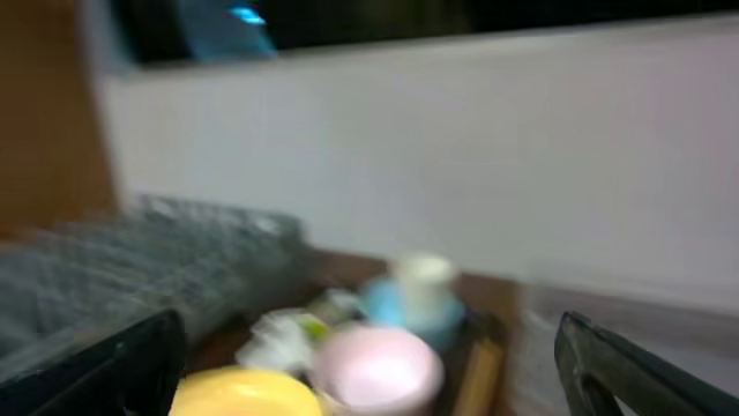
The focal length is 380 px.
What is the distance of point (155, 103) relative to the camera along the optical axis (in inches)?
34.13

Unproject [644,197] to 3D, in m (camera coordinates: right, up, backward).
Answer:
(0.375, 0.013, -0.500)

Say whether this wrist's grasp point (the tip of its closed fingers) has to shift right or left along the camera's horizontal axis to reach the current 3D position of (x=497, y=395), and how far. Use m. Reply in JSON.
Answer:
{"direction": "right", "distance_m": 0.131}

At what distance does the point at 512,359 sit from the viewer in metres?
0.419

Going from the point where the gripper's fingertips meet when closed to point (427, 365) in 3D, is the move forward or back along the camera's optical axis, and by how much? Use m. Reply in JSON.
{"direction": "forward", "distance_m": 0.274}

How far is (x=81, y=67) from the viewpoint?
2.934ft

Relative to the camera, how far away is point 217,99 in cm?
78.3

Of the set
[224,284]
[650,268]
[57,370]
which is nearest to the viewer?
[57,370]

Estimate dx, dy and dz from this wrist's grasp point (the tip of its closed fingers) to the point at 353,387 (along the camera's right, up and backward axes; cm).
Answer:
(-1.2, -15.0, -28.6)

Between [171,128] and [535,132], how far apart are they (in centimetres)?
76.9

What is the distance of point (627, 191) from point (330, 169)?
0.469 m

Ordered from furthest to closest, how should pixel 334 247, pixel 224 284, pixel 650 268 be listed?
pixel 334 247 > pixel 650 268 > pixel 224 284

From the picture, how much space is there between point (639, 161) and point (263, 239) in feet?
1.944

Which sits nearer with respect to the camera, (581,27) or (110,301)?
(581,27)

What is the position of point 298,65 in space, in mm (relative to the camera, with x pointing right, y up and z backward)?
(-123, 257, -682)

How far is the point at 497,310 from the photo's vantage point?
20.62 inches

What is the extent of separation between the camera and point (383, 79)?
61.9 cm

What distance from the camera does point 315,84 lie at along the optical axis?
675mm

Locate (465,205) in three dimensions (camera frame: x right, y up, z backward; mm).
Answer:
(163, 2, -610)

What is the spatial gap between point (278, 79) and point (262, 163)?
0.172m

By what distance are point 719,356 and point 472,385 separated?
246 millimetres

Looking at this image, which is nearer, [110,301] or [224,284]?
[224,284]

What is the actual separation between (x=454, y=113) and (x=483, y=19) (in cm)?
14.0

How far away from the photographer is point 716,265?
48.6cm

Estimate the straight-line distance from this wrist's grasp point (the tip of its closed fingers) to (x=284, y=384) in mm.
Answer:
324

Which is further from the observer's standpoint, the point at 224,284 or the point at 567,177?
the point at 567,177

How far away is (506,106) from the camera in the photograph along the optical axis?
1.800ft
